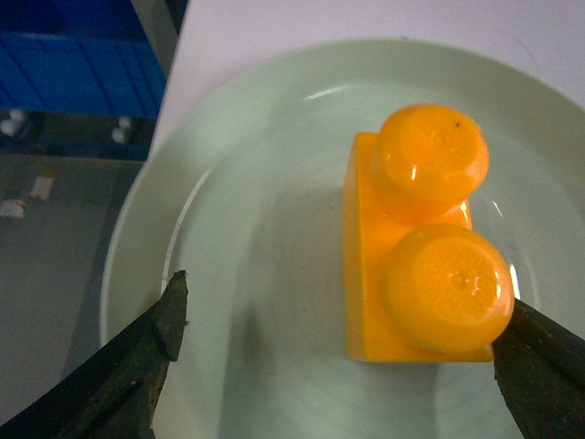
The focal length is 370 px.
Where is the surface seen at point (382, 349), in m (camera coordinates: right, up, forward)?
(0.019, -0.028, 0.083)

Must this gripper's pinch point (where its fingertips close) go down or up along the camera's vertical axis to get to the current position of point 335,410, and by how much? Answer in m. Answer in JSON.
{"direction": "down", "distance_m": 0.035}

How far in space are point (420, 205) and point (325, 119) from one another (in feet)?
0.265

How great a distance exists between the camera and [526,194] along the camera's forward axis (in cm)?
14.4

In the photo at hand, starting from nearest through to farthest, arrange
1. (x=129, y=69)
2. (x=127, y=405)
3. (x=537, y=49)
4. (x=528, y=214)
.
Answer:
(x=127, y=405)
(x=528, y=214)
(x=537, y=49)
(x=129, y=69)

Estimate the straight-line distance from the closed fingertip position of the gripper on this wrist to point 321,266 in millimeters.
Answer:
33

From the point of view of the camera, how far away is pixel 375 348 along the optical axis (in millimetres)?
83

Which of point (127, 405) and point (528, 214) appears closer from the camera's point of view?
point (127, 405)

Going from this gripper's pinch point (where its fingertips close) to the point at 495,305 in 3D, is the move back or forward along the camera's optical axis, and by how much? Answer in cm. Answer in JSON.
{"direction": "back", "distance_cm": 2.9}

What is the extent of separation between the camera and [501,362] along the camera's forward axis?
0.301 ft

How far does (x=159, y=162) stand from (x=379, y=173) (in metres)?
0.079

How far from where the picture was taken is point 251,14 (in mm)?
184

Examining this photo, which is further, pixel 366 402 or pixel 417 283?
pixel 366 402

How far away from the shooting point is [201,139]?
5.43 inches

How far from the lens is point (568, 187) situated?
0.461 ft

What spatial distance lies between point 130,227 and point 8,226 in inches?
39.74

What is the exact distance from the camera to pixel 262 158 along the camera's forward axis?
0.147 meters

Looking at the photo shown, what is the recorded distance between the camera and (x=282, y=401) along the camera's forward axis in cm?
11.7

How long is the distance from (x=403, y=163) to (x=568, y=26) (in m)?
0.177

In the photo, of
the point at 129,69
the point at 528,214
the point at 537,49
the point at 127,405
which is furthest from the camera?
the point at 129,69

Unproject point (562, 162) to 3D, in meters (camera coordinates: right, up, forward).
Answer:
(0.102, 0.026, 0.142)

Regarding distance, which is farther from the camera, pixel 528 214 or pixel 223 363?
pixel 528 214

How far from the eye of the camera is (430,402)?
117 millimetres

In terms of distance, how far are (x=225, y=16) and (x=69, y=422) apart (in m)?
0.186

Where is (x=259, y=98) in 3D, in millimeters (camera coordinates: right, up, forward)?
(-16, 52, 146)

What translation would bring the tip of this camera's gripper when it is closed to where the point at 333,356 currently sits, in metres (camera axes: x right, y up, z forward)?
(0.002, -0.020, 0.022)
